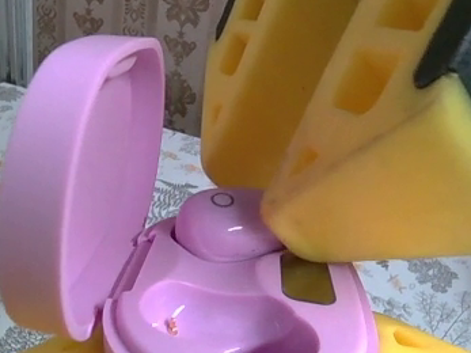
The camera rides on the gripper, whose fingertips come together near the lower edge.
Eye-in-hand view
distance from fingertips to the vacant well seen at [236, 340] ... 1.6cm
